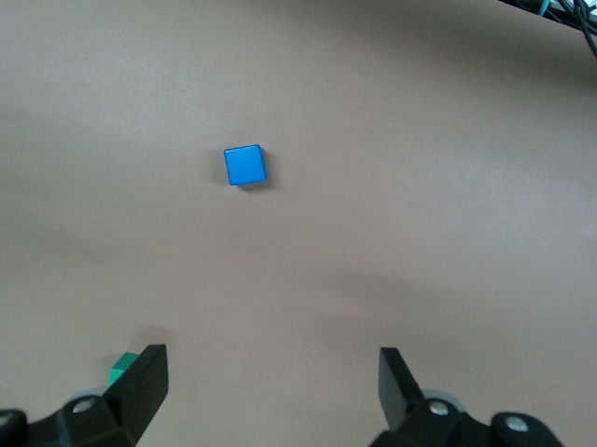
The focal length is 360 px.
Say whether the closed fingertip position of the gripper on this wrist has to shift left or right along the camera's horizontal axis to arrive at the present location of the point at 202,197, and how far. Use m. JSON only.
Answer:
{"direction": "left", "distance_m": 0.137}

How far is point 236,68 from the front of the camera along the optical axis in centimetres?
52.0

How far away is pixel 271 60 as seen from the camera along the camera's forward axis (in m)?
0.52

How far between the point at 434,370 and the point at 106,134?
634 mm

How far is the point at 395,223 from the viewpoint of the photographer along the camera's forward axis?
560 mm

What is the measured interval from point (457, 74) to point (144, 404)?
22.67 inches

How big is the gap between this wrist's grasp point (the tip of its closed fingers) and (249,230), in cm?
39.9

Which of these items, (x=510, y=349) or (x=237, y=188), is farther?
(x=510, y=349)

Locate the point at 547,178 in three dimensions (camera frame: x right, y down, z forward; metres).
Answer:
(0.385, -0.073, 0.559)

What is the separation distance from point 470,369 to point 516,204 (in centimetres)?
28.2

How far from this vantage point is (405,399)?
114 mm

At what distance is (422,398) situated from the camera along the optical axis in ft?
0.38

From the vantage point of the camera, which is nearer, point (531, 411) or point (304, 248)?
point (304, 248)

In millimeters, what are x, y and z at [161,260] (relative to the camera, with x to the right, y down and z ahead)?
(-214, 54, 554)

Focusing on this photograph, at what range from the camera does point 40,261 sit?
54.7 cm

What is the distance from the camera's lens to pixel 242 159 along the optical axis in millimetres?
491

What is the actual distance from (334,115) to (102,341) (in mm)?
505

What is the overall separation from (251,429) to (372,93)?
1.882 ft

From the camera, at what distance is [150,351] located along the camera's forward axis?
0.14 m

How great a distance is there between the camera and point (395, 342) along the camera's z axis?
587 millimetres

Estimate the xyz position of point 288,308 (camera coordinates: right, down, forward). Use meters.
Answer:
(-0.019, 0.133, 0.572)

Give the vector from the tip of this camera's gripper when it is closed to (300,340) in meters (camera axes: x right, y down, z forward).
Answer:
(0.011, 0.126, 0.417)

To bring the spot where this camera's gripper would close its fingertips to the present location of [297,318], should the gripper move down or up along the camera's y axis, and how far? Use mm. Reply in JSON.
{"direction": "down", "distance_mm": 89}

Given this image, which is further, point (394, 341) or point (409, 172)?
point (394, 341)

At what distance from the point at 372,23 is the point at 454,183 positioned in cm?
26.7
